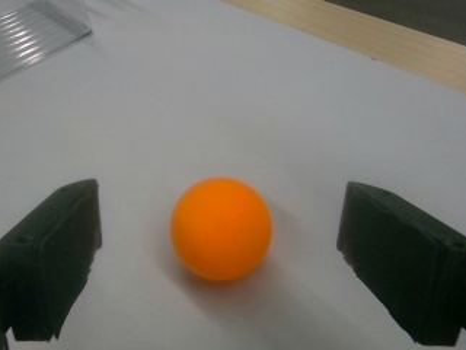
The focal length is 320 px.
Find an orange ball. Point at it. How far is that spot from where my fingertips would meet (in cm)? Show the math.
Where the fingertips would meet: at (215, 199), depth ≈ 11.2 cm
Orange ball: at (222, 226), depth ≈ 11.4 cm
Ahead = object depth - fingertip depth = 11.4 - 11.2 = 0.2 cm
Right of the fingertips ≈ 0.3 cm
Down from the fingertips ≈ 1.0 cm
Total distance = sqrt(ahead^2 + right^2 + down^2) = sqrt(0.2^2 + 0.3^2 + 1.0^2) = 1.1 cm
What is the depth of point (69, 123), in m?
0.201
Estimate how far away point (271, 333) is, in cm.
12.3
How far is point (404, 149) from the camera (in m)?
0.173
